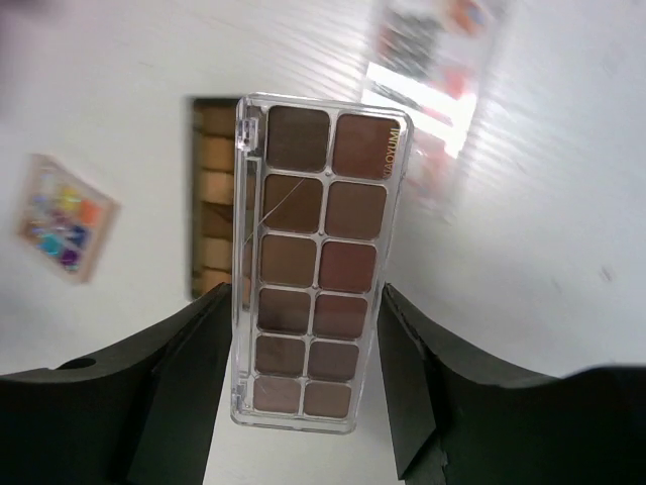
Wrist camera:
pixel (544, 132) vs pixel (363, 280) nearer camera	pixel (363, 280)
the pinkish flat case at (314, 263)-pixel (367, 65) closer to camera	pinkish flat case at (314, 263)
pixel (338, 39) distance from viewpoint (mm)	219
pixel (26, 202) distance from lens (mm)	293
